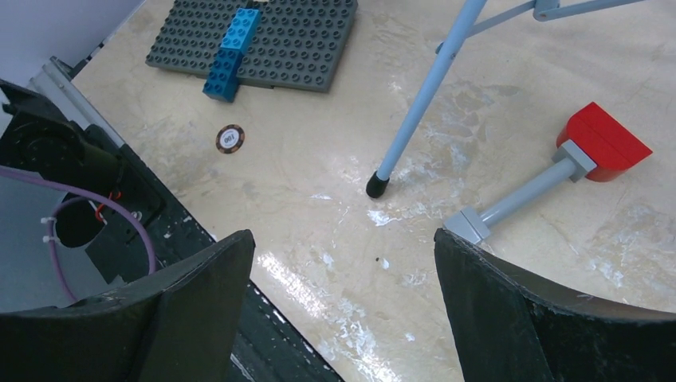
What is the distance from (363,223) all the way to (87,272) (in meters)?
0.355

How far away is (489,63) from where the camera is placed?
37.5 centimetres

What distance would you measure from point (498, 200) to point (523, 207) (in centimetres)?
2.2

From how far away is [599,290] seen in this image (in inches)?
11.39

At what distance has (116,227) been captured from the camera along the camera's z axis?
43.2cm

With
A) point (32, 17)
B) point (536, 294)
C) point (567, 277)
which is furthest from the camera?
point (32, 17)

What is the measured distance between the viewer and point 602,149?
291mm

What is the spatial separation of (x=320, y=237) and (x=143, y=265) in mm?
219

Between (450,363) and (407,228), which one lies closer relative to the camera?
(450,363)

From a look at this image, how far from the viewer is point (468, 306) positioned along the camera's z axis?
4.33 inches

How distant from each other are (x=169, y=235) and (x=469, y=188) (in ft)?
1.139

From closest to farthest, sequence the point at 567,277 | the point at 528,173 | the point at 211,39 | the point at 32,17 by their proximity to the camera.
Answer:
the point at 567,277 → the point at 528,173 → the point at 211,39 → the point at 32,17

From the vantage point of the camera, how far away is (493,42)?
38.1cm

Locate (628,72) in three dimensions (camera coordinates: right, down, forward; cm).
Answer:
(27.8, -12.1, 33.4)

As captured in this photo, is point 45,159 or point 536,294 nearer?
point 536,294

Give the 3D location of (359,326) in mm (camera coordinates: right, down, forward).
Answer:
(14, 126, 332)

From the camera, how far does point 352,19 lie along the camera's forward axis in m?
0.422

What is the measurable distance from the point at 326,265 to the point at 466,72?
260mm

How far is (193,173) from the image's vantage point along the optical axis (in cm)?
43.7

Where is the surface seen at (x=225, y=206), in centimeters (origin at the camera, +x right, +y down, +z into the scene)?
(-14.1, 1.3, 41.1)

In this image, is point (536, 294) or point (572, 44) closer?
point (536, 294)

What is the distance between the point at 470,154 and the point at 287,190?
0.202m

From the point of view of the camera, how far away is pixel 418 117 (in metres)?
0.292
